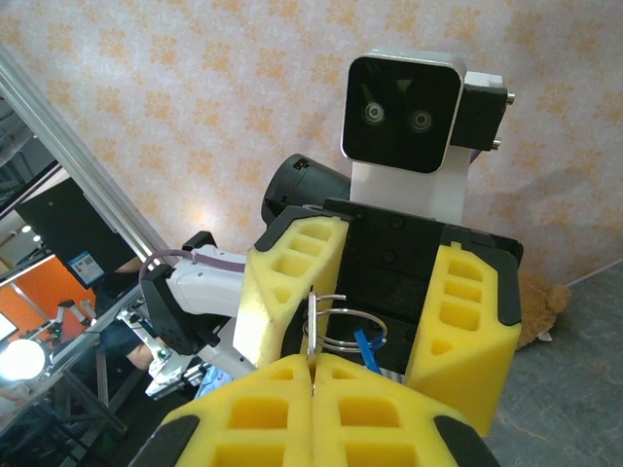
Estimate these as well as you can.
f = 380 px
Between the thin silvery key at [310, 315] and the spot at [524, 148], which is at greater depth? spot at [524, 148]
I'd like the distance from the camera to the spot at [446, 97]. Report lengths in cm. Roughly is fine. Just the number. 14
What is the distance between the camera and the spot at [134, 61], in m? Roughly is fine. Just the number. 0.66
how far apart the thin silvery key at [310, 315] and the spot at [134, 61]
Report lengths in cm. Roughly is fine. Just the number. 71
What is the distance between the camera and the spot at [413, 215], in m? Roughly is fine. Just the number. 0.17
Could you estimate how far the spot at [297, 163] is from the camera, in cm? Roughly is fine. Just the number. 26
